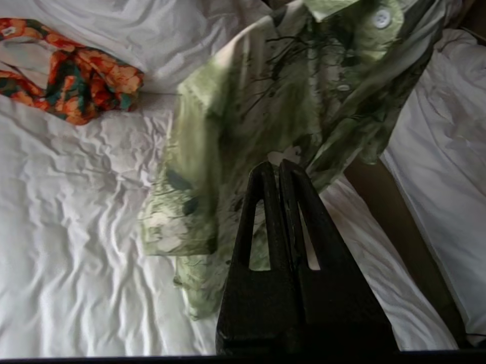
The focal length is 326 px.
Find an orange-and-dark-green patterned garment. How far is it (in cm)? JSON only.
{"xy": [60, 80], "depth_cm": 82.7}
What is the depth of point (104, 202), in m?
0.742
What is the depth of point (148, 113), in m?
0.970
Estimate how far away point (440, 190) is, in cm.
130.8
